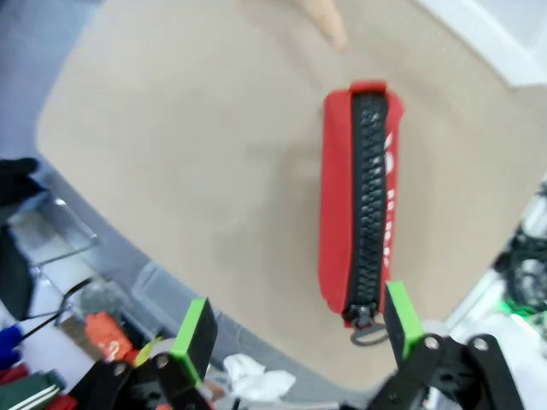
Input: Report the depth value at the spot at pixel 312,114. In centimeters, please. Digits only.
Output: 30.7
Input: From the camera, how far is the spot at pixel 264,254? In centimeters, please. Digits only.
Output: 33.8
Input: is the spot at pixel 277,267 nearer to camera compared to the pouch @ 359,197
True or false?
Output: false
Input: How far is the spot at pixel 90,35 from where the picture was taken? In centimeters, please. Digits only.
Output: 31.5
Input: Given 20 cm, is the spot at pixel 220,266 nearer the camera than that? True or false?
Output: false
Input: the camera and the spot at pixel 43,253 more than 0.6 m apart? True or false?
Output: true
